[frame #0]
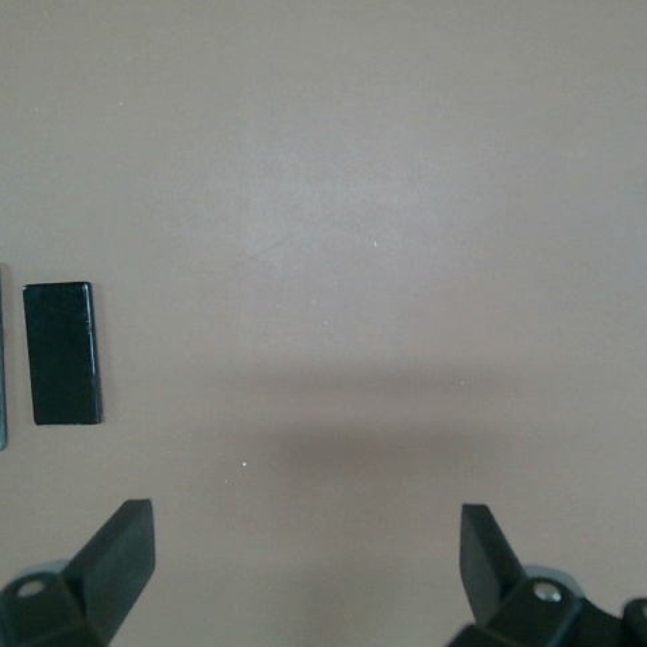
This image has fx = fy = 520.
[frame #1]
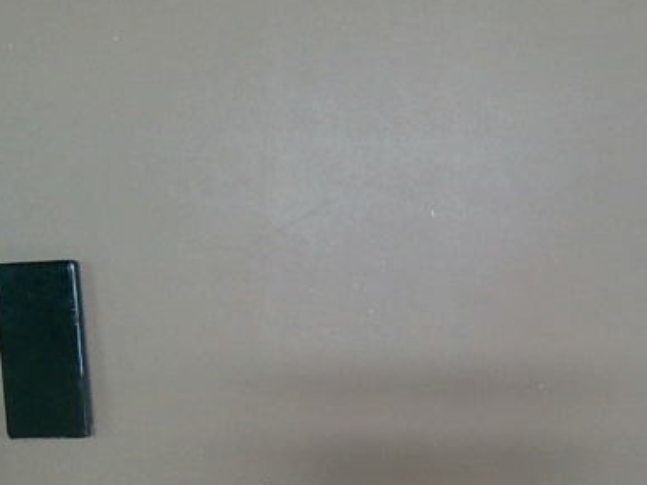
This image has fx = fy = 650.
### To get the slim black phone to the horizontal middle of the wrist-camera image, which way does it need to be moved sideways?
right

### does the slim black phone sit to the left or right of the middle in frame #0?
left

